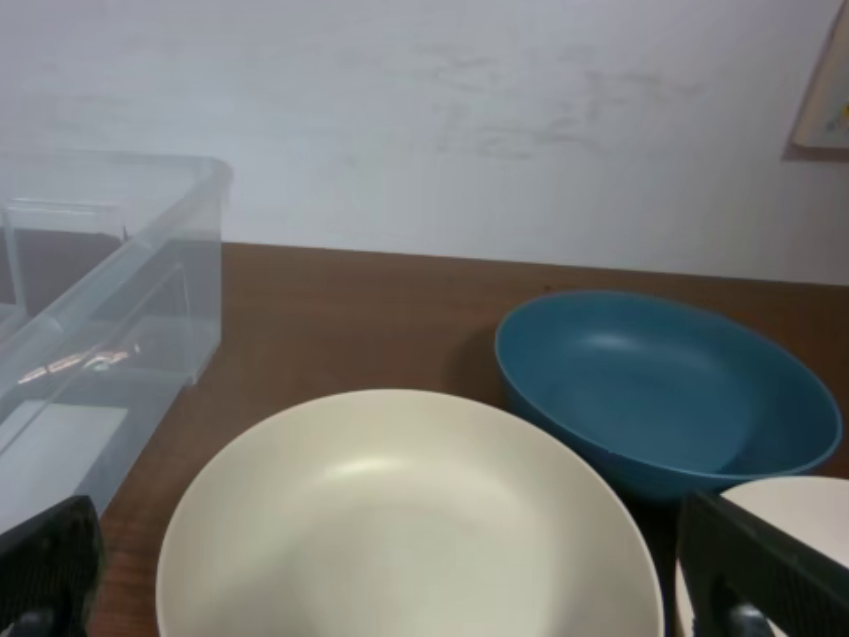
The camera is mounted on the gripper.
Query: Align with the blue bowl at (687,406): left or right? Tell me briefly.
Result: That's right.
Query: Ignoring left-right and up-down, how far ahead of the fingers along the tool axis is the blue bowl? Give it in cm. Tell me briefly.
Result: It's 27.2 centimeters.
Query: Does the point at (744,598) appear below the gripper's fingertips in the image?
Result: Yes.
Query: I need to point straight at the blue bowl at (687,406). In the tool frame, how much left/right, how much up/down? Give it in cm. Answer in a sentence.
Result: Move the gripper 21.8 centimeters to the right and 15.5 centimeters down.
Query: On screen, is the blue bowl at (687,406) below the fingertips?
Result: No.
